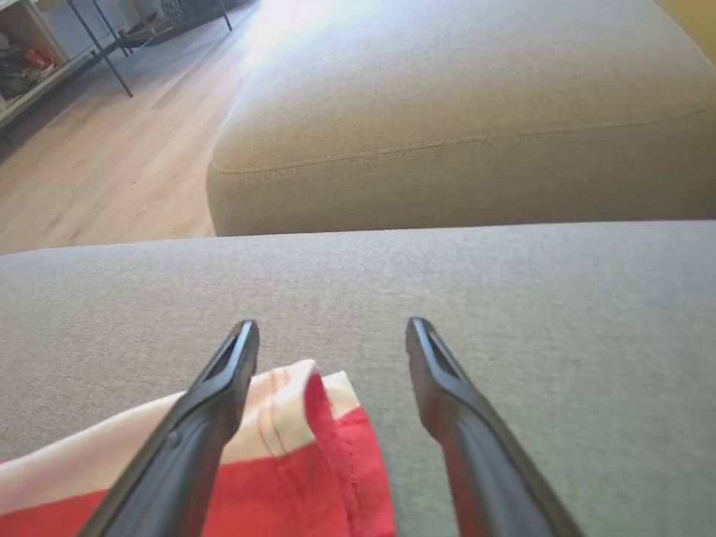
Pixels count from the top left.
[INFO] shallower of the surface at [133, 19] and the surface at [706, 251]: the surface at [706, 251]
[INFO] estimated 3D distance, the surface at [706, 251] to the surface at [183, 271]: 29cm
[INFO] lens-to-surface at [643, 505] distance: 11cm
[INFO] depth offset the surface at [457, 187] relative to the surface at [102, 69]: -196cm
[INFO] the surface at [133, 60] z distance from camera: 225cm
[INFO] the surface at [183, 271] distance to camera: 25cm
